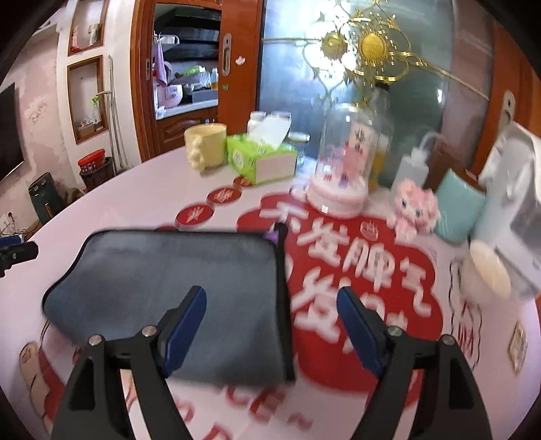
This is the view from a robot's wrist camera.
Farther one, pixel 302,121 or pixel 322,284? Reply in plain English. Comparing pixel 302,121 with pixel 322,284, the object at greater depth is pixel 302,121.
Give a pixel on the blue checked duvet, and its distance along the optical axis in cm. I don't see a blue checked duvet.
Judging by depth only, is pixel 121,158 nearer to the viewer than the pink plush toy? no
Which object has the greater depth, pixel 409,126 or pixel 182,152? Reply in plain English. Of the two, pixel 409,126 and pixel 182,152, the farther is pixel 182,152.
